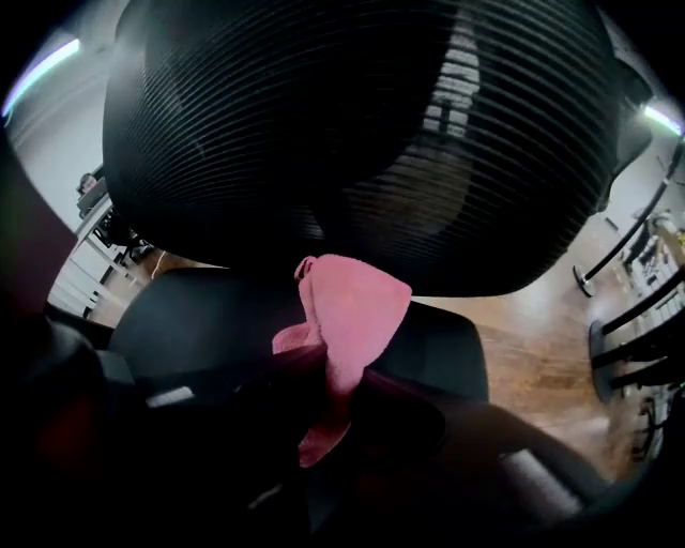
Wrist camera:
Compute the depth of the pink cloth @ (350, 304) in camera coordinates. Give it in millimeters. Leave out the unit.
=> 115
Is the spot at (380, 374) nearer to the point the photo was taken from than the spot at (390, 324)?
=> Yes.
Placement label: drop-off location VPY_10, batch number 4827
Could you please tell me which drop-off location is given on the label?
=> Location VPY_10
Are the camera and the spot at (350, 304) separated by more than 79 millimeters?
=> Yes.
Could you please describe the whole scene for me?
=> A pink cloth is held in front of a black office chair with a ribbed mesh back, seen through a dark-edged fisheye lens. Behind the chair are a wooden floor and pale walls, with bright strip lights near the top corners. A white table stands on the left, and dark stands and cluttered shelving are on the right.
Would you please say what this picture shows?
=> A wide-angle wrist camera view shows a pink cloth held at the gripper in front of a black mesh-backed office chair.
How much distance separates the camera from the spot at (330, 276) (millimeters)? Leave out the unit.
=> 121
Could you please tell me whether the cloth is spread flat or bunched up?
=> The cloth is bunched up, pinched in the middle with its ends hanging loosely.
